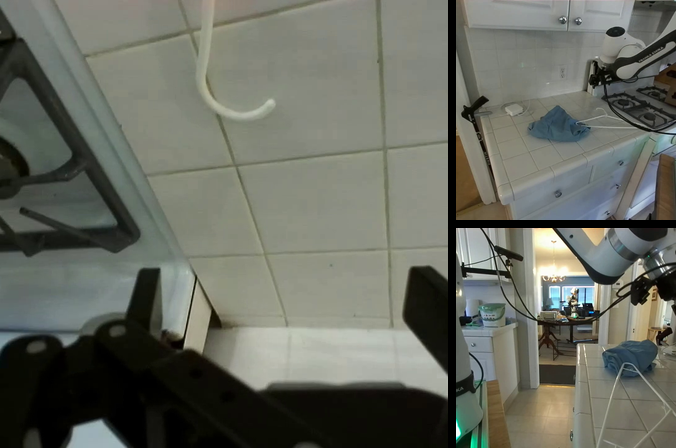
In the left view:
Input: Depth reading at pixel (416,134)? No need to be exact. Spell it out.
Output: thirty-two centimetres
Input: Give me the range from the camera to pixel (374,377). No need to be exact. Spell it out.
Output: forty-eight centimetres
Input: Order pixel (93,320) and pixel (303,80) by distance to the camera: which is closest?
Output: pixel (303,80)
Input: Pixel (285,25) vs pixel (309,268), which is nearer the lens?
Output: pixel (285,25)
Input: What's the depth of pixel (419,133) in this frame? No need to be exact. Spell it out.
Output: thirty-two centimetres
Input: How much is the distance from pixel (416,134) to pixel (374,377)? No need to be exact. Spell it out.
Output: twenty-seven centimetres
